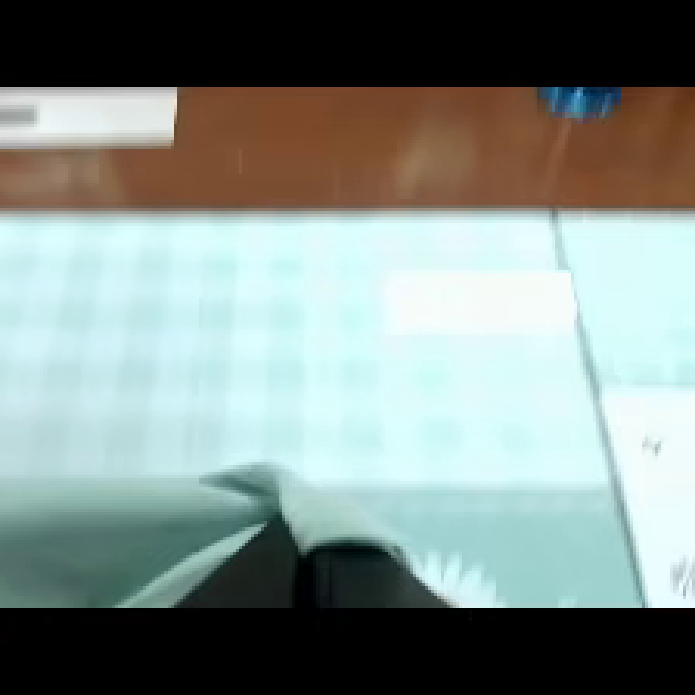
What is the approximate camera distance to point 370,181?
900 mm

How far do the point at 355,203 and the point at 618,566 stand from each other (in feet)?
1.658

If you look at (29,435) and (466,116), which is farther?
(466,116)

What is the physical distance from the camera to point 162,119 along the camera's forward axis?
0.957m

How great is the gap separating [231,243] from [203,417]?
239 mm

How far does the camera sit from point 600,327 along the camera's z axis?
789 millimetres

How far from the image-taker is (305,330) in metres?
0.788

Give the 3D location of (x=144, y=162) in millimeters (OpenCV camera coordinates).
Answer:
(-203, -288, 916)

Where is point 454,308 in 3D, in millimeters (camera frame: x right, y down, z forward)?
(172, -87, 803)

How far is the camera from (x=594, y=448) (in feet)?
2.346

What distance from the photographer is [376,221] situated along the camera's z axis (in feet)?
2.851

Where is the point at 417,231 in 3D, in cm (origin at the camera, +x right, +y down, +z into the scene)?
(14.0, -18.8, 86.1)

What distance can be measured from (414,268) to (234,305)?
215 mm

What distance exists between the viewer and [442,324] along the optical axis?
79.2cm

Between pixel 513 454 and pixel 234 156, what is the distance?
0.517 m

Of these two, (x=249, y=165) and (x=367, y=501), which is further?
(x=249, y=165)

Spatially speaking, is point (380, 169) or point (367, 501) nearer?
point (367, 501)

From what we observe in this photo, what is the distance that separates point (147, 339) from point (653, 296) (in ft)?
1.873

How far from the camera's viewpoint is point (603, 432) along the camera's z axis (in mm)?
724

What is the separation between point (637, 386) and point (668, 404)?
0.114 ft

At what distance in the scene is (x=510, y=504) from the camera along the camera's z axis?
0.684m
